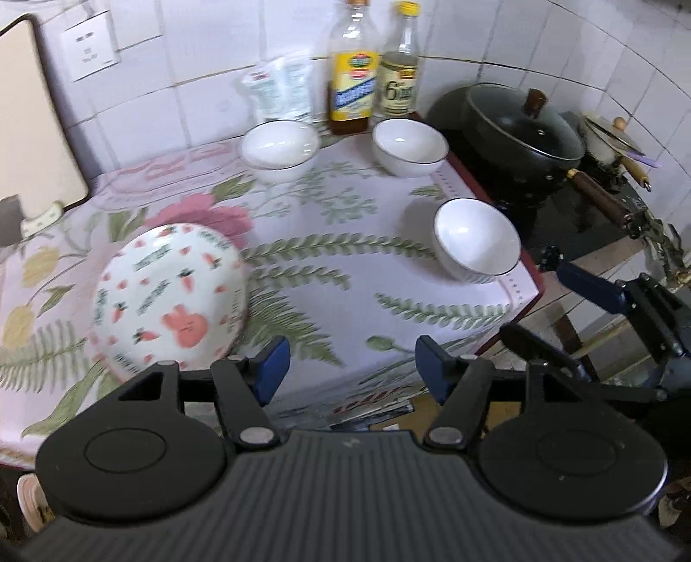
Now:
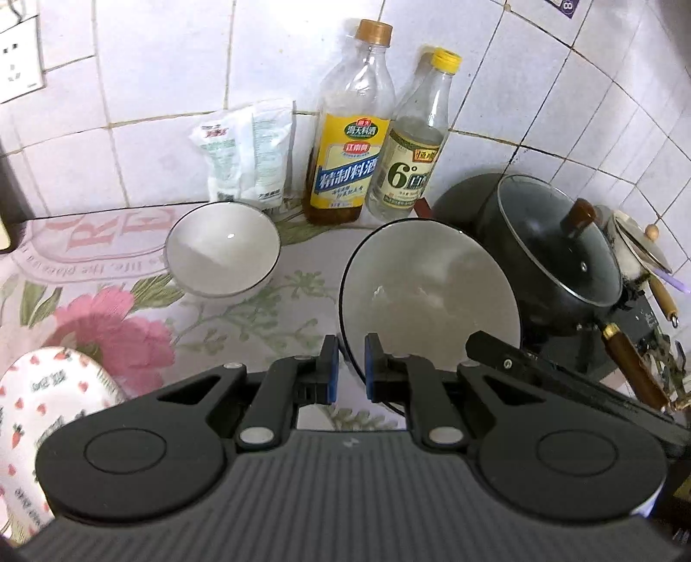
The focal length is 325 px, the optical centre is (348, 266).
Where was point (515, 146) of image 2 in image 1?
[479, 63]
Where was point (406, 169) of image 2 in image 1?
[396, 85]
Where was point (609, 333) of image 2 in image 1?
[571, 173]
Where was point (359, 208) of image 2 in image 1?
[367, 118]
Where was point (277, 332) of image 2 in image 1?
[325, 197]
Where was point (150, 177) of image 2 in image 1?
[208, 119]
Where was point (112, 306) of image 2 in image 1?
[196, 205]
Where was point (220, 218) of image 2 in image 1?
[274, 130]
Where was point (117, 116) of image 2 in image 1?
[181, 77]
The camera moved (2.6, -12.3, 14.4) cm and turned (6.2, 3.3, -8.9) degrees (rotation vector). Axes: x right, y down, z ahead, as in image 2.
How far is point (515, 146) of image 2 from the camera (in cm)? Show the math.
In image 1: (479, 63)
Lens distortion: too large to triangulate
Estimated depth ~ 47.1 cm
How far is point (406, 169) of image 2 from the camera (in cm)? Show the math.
In image 1: (396, 85)
Lens distortion: too large to triangulate
Estimated depth ~ 38.6 cm
